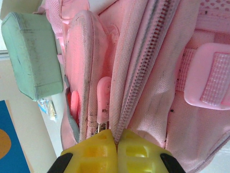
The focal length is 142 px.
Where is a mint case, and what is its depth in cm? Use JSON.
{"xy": [30, 54], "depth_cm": 38.8}
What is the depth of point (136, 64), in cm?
7.6
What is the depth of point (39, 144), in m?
0.779
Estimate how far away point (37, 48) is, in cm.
39.7
